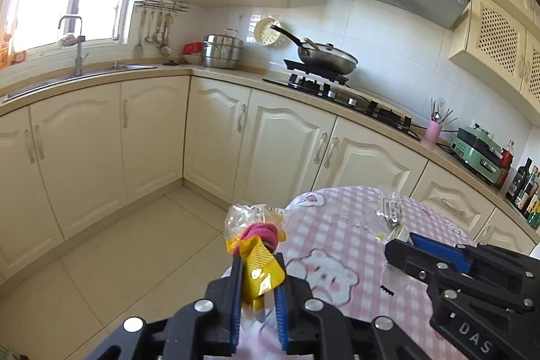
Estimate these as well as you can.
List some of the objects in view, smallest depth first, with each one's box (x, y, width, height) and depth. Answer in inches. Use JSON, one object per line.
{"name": "stainless steel pot", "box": [271, 25, 87, 50], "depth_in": 35.5}
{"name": "pink cup", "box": [424, 120, 18, 24], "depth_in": 36.0}
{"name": "black gas stove", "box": [263, 60, 158, 81], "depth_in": 36.3}
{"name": "hanging kitchen utensil", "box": [133, 8, 14, 51], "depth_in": 46.5}
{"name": "hanging kitchen utensil", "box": [153, 11, 10, 33], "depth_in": 48.3}
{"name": "stainless steel pot", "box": [202, 29, 42, 40], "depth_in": 49.4}
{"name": "red plastic container", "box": [183, 42, 20, 12], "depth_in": 53.8}

